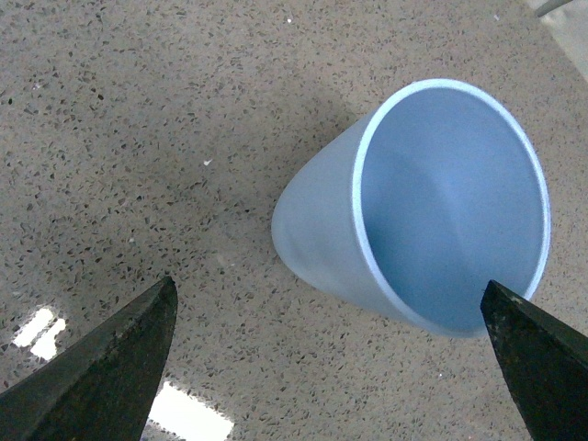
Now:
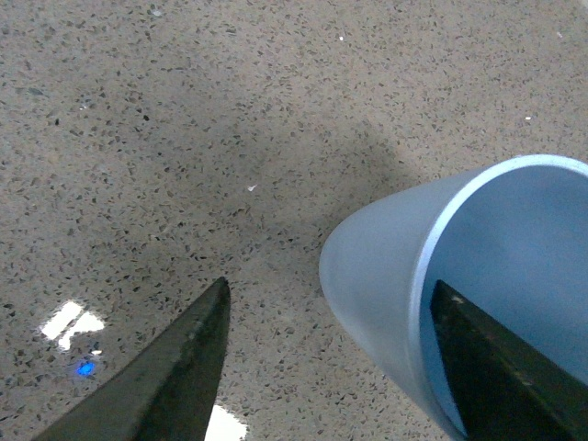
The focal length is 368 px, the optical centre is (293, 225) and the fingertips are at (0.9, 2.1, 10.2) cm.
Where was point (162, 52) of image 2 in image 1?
[113, 34]
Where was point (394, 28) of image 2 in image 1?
[340, 11]
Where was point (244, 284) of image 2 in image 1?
[204, 253]
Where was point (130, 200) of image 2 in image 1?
[89, 176]
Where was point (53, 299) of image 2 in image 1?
[15, 272]
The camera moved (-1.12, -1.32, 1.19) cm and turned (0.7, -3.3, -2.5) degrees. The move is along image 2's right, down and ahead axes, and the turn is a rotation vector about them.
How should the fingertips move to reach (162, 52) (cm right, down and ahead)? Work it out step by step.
Match in image 1: (113, 34)
Lens distortion: small
Corrected for the turn = (113, 34) rotated by (-0.7, 3.3, 2.5) degrees = (148, 37)
Disparity in y = 37 - 52 = -15 px
Pixels from centre = 37 - 225 = -188 px
Depth = (focal length · move down - pixels from centre · move ahead) / disparity = (368 · (-1.32) - (-188) · 1.19) / (-15) = (-485.76 - (-223.72)) / (-15) = -262.04 / (-15) = 17.5 cm
Right of the camera = (x - centre x) · depth / focal length = (162 - 293) · 17.5 / 368 = -6.2 cm
Down from the camera = (y - centre y) · depth / focal length = (52 - 225) · 17.5 / 368 = -8.2 cm
Offset = (right, down, depth) - fingertips = (-6.2, -8.2, 17.5) - (0.9, 2.1, 10.2) = (-7.1, -10.3, 7.3) cm
Would the fingertips close on that exact spot? no
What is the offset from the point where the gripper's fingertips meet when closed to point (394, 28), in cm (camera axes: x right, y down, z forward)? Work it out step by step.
Match in image 1: (340, 11)
Lens distortion: small
Corrected for the turn = (340, 11) rotated by (-0.7, 3.3, 2.5) degrees = (371, 18)
Disparity in x = 371 - 394 = -23 px
Pixels from centre = 371 - 293 = 78 px
Depth = (focal length · move right - pixels from centre · move ahead) / disparity = (368 · (-1.12) - 78 · 1.19) / (-23) = (-412.16 - 92.82) / (-23) = -504.98 / (-23) = 22.0 cm
Right of the camera = (x - centre x) · depth / focal length = (394 - 293) · 22.0 / 368 = 6.0 cm
Down from the camera = (y - centre y) · depth / focal length = (28 - 225) · 22.0 / 368 = -11.8 cm
Offset = (right, down, depth) - fingertips = (6.0, -11.8, 22.0) - (0.9, 2.1, 10.2) = (5.1, -13.9, 11.8) cm
Would the fingertips close on that exact spot? no
